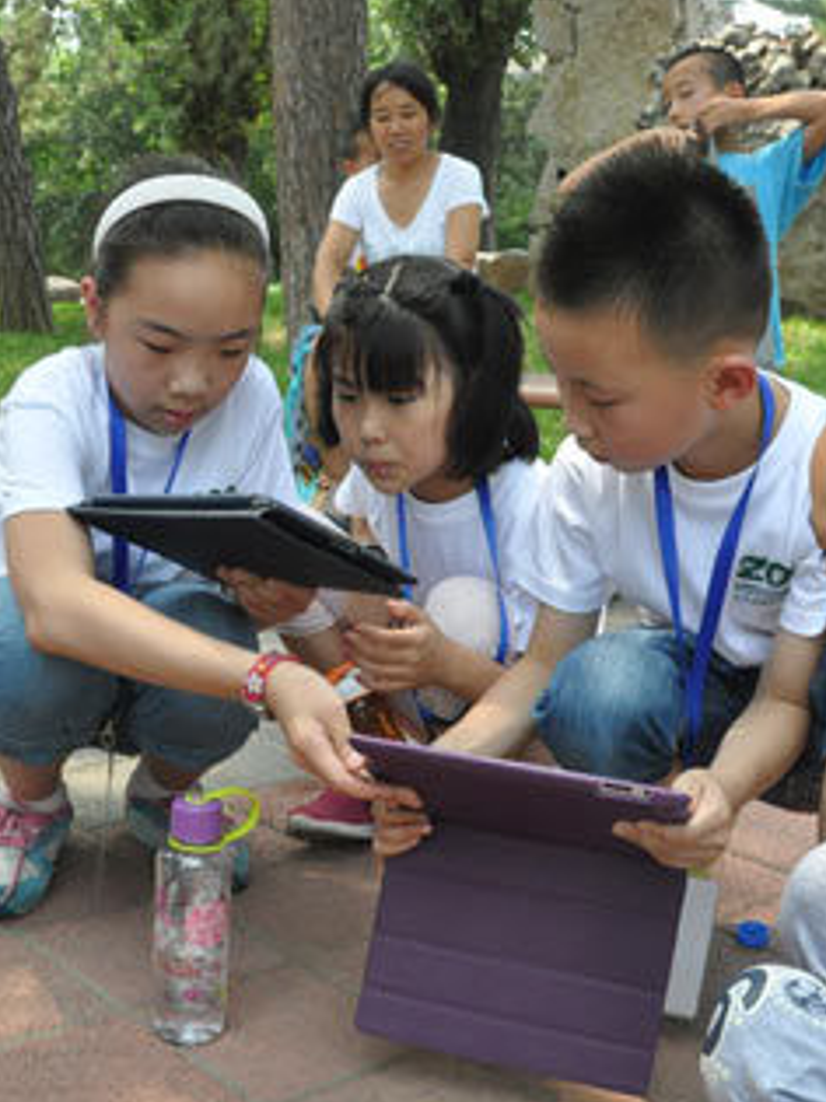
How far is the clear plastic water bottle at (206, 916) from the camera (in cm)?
221.7
